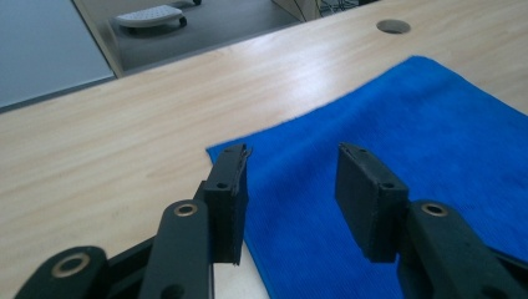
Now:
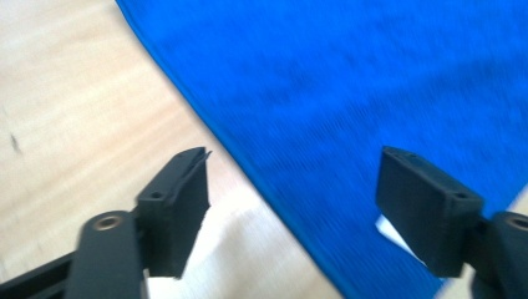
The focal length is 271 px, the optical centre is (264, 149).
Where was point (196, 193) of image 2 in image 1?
on the gripper
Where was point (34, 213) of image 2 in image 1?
out of view
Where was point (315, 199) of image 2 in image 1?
out of view
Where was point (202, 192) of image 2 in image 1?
on the gripper
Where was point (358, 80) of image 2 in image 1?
out of view
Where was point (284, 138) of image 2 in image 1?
out of view
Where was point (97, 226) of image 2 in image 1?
on the gripper
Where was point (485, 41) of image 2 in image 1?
out of view
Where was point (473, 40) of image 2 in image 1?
out of view
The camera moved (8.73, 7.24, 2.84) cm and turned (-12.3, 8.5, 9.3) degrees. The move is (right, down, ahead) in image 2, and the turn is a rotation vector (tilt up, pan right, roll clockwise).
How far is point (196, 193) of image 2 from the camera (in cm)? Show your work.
In image 1: it moves with the camera, so can't triangulate
Estimated depth ≈ 8.5 cm
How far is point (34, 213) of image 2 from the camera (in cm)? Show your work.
In image 1: out of view, so can't triangulate
Estimated depth ≈ 13.8 cm
